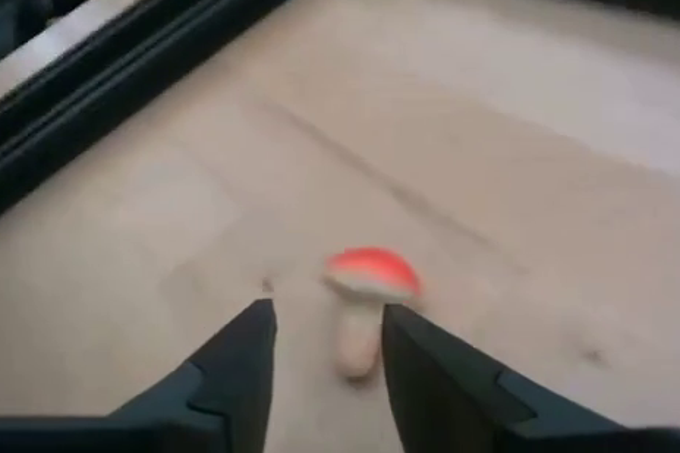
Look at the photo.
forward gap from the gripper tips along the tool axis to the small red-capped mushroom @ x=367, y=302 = 0.033 m.
